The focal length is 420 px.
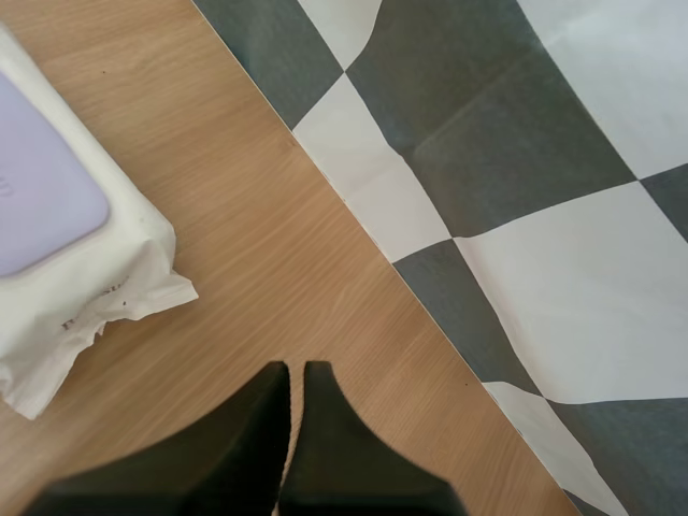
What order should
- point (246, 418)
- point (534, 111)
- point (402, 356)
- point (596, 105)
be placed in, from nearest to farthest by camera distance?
point (246, 418)
point (596, 105)
point (534, 111)
point (402, 356)

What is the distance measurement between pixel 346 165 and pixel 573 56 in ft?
0.700

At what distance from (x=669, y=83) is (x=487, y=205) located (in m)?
0.120

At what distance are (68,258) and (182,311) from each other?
10.2 centimetres

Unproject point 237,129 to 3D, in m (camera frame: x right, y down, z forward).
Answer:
(-0.094, -0.114, 0.356)

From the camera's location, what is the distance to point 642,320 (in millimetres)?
247

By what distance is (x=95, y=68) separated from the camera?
307mm

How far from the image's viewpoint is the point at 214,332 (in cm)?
30.7

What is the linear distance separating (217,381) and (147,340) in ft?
0.185

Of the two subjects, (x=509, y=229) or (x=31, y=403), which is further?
(x=509, y=229)

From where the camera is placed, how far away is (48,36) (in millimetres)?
296

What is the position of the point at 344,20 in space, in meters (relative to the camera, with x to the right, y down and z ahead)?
(-0.001, -0.168, 0.287)

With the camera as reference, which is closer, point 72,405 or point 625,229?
point 625,229

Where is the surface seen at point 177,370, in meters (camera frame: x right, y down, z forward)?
(-0.117, 0.075, 0.289)

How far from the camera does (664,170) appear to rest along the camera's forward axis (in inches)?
7.22

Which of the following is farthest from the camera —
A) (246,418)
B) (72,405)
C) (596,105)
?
(72,405)

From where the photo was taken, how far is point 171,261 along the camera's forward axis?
0.257 meters

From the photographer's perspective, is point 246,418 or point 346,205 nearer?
point 246,418

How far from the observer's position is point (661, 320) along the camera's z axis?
0.238 m

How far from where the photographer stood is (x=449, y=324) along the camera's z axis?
0.406 meters

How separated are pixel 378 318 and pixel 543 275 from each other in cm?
15.5

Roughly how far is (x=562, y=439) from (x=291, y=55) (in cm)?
41.4

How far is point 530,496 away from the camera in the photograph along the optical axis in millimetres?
428
